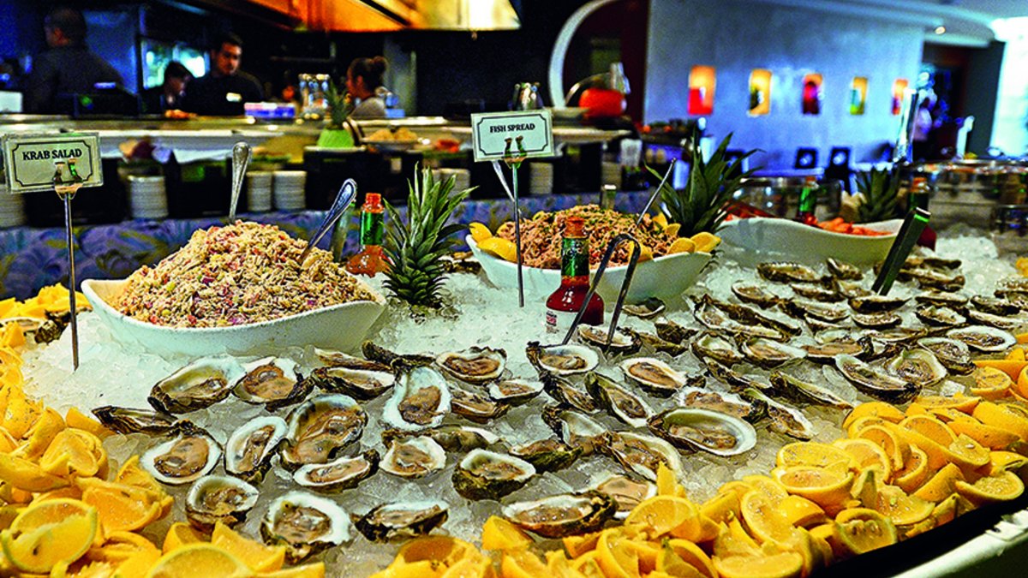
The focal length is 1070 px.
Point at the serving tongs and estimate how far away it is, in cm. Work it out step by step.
Location: (596, 284)
Endpoints: (564, 344), (632, 236)
Apparent size = √((632 - 564)² + (344 - 236)²) = 128 px
Physical size ≈ 17.0 cm
Depth = focal length · physical size / apparent size = 1070 · 17.0 / 128 = 142.1 cm
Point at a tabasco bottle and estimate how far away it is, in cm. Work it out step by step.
Location: (572, 282)
Endpoints: (564, 332), (576, 217)
Apparent size = √((576 - 564)² + (332 - 217)²) = 116 px
Physical size ≈ 17.2 cm
Depth = focal length · physical size / apparent size = 1070 · 17.2 / 116 = 158.7 cm
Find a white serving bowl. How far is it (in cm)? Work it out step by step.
Location: (241, 336)
Endpoints: (101, 320), (366, 330)
Apparent size = √((366 - 101)² + (330 - 320)²) = 265 px
Physical size ≈ 35.7 cm
Depth = focal length · physical size / apparent size = 1070 · 35.7 / 265 = 144.1 cm
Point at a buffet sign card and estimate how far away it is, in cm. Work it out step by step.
Location: (512, 134)
Endpoints: (471, 138), (552, 132)
Apparent size = √((552 - 471)² + (138 - 132)²) = 81 px
Physical size ≈ 13.1 cm
Depth = focal length · physical size / apparent size = 1070 · 13.1 / 81 = 173.0 cm
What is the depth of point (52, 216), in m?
2.388
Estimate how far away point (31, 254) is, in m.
2.350
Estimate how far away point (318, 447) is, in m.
1.184
